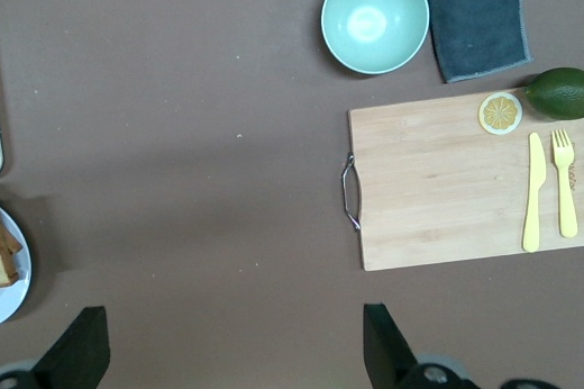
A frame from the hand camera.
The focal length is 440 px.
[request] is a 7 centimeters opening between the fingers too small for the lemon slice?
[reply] No.
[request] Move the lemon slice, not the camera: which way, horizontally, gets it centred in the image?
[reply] left
